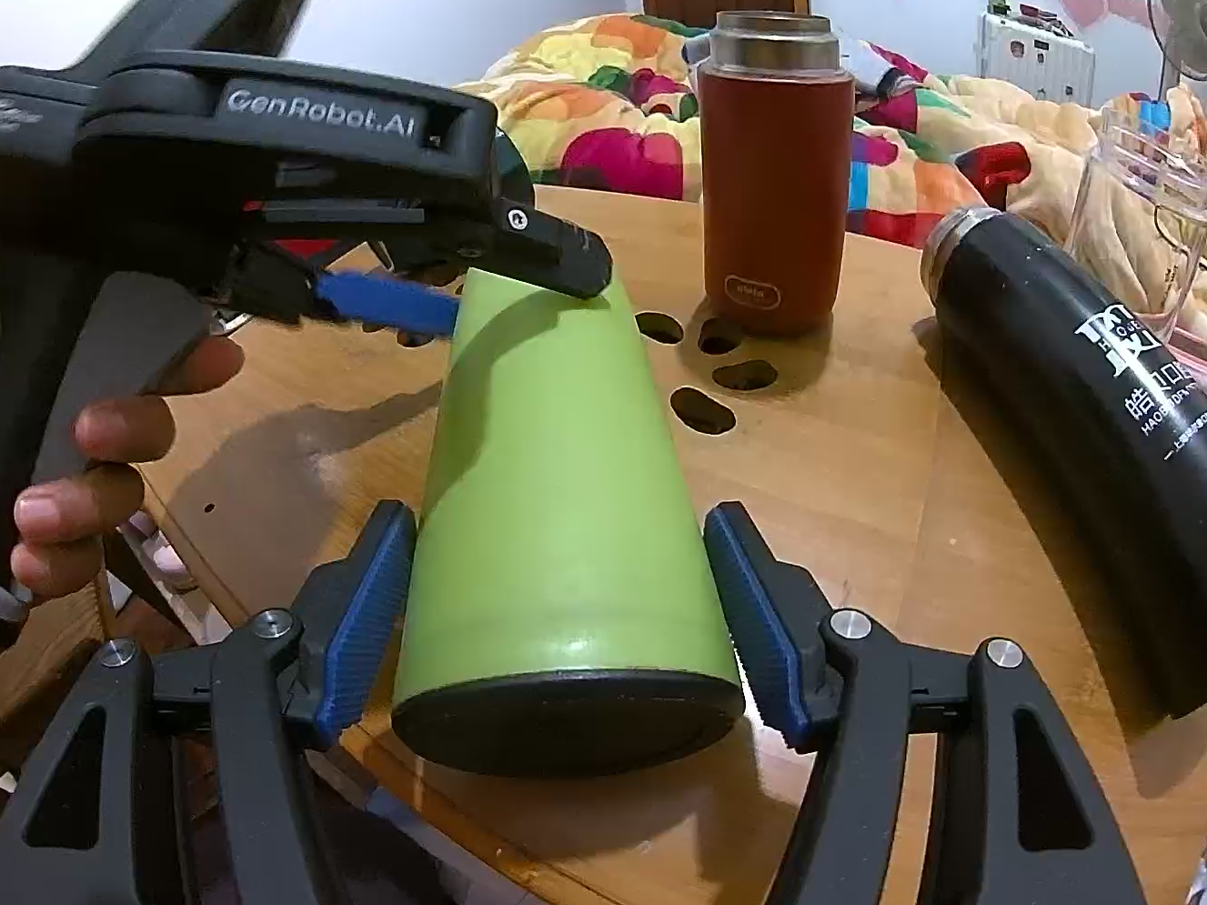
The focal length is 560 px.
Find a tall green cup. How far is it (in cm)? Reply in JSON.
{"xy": [564, 618], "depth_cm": 7.9}
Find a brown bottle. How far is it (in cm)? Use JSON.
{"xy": [776, 96], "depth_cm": 16.0}
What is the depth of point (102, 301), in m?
0.090
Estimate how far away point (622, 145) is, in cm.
53.6
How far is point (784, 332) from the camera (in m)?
0.221
